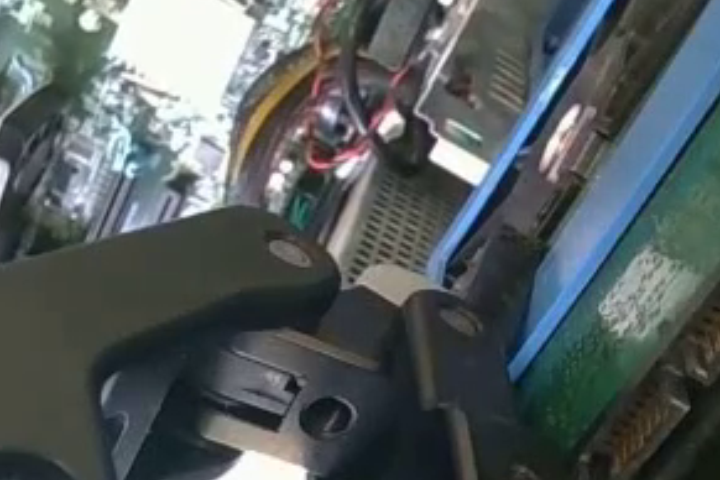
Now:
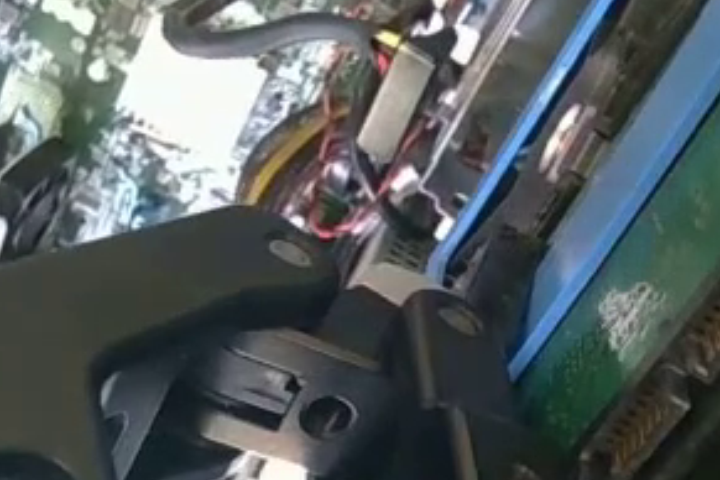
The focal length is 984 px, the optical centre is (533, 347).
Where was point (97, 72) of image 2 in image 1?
[88, 23]
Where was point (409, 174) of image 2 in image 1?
[396, 117]
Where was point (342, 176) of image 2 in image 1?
[331, 120]
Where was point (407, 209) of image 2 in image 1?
[396, 146]
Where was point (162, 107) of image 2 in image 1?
[152, 56]
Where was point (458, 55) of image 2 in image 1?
out of view
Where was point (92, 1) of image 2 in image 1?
out of view
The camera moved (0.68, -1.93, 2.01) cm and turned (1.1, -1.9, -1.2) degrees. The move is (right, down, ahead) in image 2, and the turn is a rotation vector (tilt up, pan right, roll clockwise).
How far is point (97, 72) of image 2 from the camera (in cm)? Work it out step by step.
Same point in image 1: (88, 23)
Lens distortion: small
With the camera's turn undone = (88, 23) rotated by (-1.1, 1.9, 1.2) degrees = (136, 40)
Disparity in x = 136 - 97 = 39 px
Pixels from centre = 136 - 533 = -397 px
Depth = (focal length * move right - pixels from centre * move ahead) / disparity = (984 * 0.68 - (-397) * 2.01) / 39 = (669.12 - (-797.97)) / 39 = 1467.09 / 39 = 37.6 cm
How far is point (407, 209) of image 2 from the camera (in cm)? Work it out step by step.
Same point in image 1: (396, 146)
Lens distortion: small
With the camera's turn undone = (396, 146) rotated by (-1.1, 1.9, 1.2) degrees = (434, 164)
Disparity in y = 164 - 209 = -45 px
Pixels from centre = 164 - 347 = -183 px
Depth = (focal length * move down - pixels from centre * move ahead) / disparity = (984 * (-1.93) - (-183) * 2.01) / (-45) = (-1899.12 - (-367.83)) / (-45) = -1531.29 / (-45) = 34.0 cm
